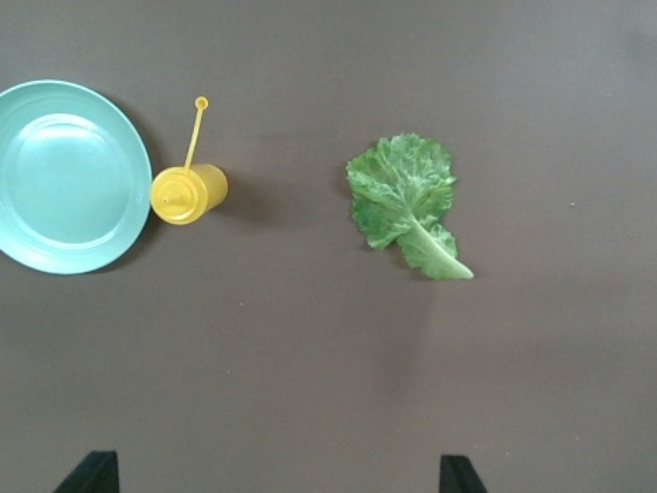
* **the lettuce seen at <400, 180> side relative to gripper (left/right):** Right.
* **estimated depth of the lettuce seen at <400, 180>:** 576 mm.
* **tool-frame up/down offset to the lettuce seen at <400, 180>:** Up by 103 mm.
